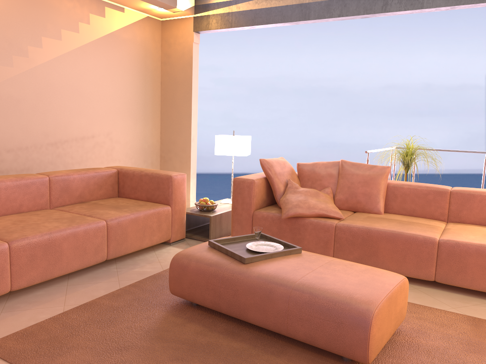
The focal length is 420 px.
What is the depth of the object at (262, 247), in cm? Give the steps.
Edges: (246, 246), (283, 246)
True span ≈ 23.8 cm
Apparent span = 283 - 246 = 37 px
Distance from the camera = focal length * true span / apparent span = 420 * 23.8 / 37 = 270.2 cm
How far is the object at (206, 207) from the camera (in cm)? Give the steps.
Edges: (194, 204), (217, 205)
True span ≈ 23.4 cm
Apparent span = sqrt((217 - 194)^2 + (205 - 204)^2) = 23 px
Distance from the camera = focal length * true span / apparent span = 420 * 23.4 / 23 = 427.3 cm
